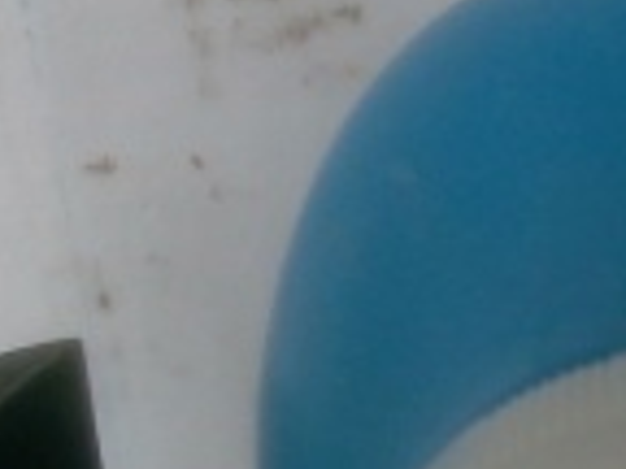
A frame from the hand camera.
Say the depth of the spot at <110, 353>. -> 0.237 metres
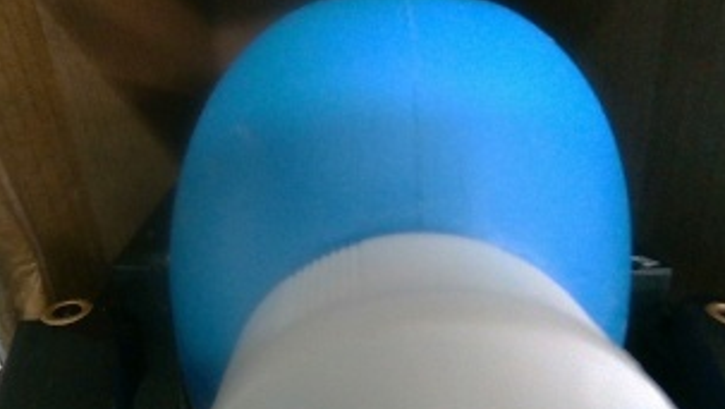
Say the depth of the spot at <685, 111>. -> 0.083 metres
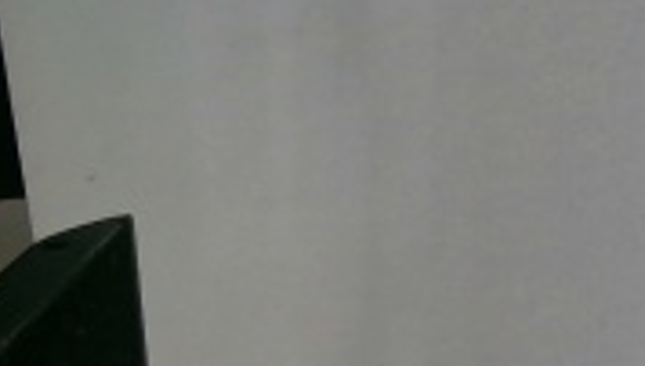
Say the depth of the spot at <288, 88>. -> 0.235 metres
